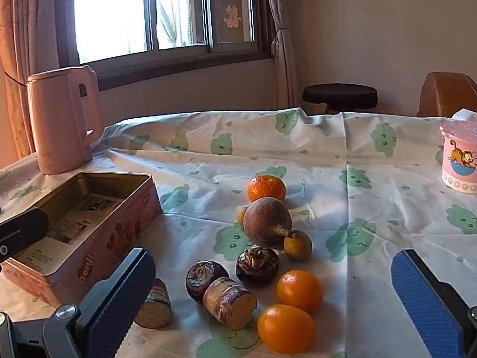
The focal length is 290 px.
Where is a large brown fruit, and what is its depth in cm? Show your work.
Position in the image: (268, 222)
Edge pixels: (244, 218), (291, 225)
Apparent size = √((291 - 244)² + (225 - 218)²) = 48 px
Actual size ≈ 4.4 cm
Depth = focal length · actual size / apparent size = 290 · 4.4 / 48 = 26.6 cm
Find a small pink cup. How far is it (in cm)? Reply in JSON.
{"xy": [472, 144], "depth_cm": 30.6}
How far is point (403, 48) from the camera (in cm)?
209.7
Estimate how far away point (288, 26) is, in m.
2.299
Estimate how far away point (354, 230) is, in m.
0.285
